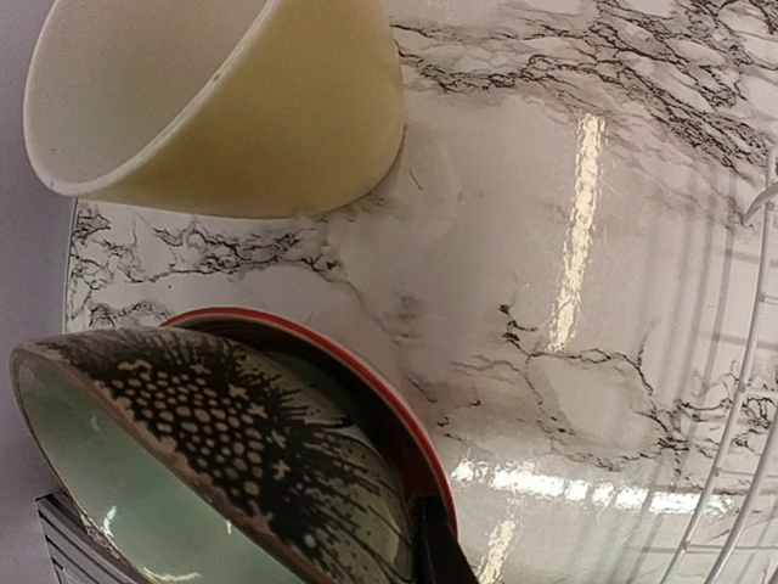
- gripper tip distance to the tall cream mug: 9 cm
